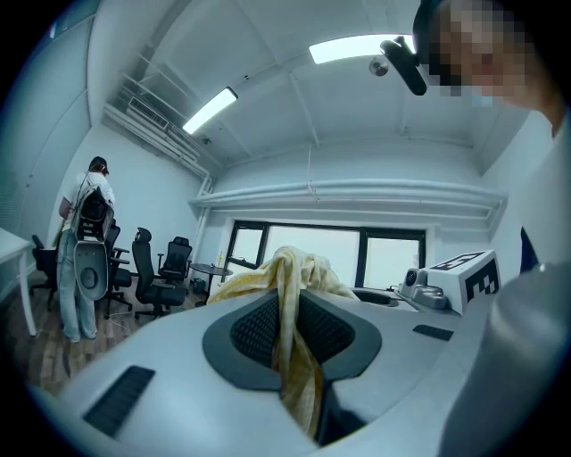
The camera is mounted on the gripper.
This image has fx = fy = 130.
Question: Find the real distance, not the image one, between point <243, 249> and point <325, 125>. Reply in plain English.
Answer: In the real scene, point <243, 249> and point <325, 125> are separated by 3.14 m, point to point.

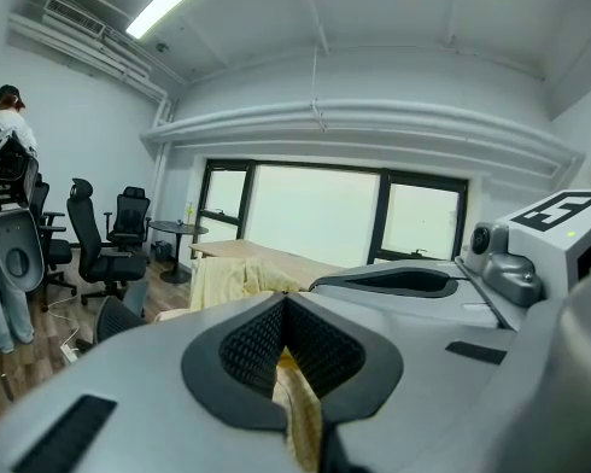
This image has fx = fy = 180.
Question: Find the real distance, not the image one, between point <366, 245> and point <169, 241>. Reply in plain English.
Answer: In the real scene, point <366, 245> and point <169, 241> are separated by 3.28 m, point to point.

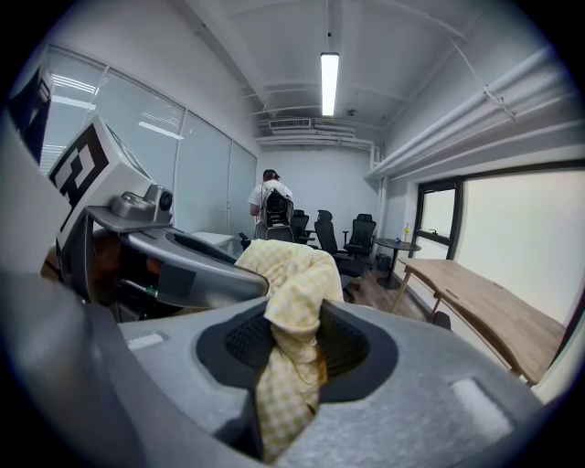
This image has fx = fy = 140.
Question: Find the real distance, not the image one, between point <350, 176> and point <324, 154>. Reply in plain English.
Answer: In the real scene, point <350, 176> and point <324, 154> are separated by 0.93 m, point to point.

